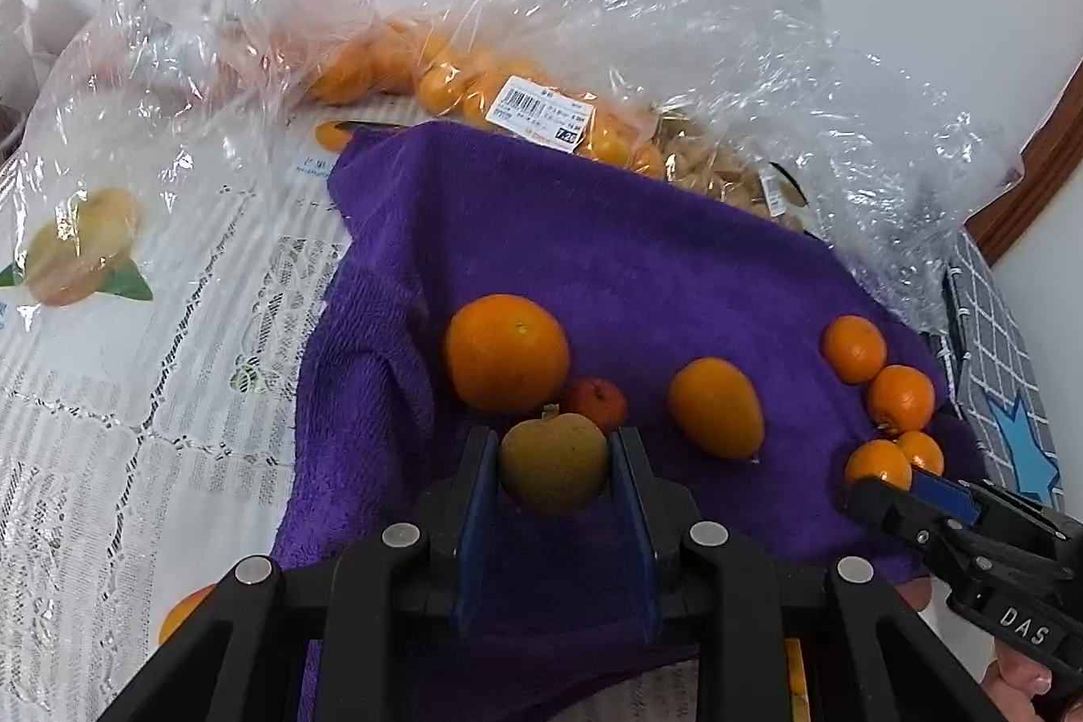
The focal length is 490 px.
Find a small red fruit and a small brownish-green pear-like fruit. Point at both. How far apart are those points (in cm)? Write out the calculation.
Small red fruit: at (598, 401), depth: about 15.7 cm
Small brownish-green pear-like fruit: at (551, 461), depth: about 11.3 cm
Offset across the image: about 1.6 cm
Depth offset = 15.7 - 11.3 = 4.4 cm
Distance = sqrt(offset across the image^2 + depth offset^2) = sqrt(1.6^2 + 4.4^2) = 4.7 cm
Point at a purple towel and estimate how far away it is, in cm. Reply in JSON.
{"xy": [598, 256], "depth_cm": 24.0}
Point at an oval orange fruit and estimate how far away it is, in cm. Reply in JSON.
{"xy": [718, 405], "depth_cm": 16.7}
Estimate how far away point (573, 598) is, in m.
0.129
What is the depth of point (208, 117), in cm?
16.6
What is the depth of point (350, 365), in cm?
11.6
